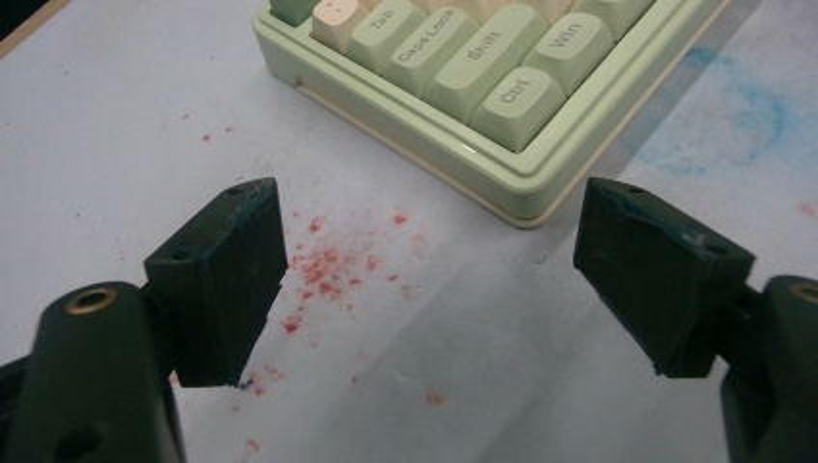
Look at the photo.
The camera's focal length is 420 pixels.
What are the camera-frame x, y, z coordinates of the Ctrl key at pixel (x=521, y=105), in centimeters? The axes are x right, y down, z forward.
[3.1, -3.4, 11.3]
